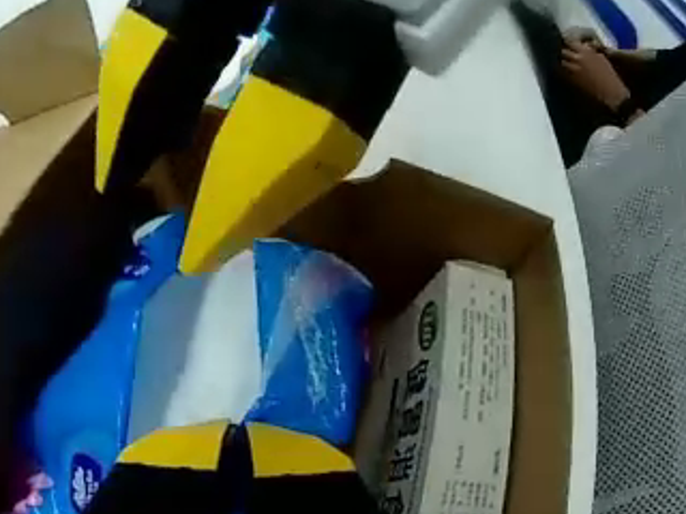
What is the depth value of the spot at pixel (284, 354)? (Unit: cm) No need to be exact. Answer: 13 centimetres
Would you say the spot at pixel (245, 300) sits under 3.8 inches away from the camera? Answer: No
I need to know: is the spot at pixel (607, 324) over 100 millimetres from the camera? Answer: Yes
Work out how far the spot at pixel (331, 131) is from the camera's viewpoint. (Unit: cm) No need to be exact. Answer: 8 centimetres
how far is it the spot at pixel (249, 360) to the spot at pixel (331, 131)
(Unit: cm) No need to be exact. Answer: 7 centimetres
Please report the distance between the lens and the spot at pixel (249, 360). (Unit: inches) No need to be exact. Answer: 5 inches
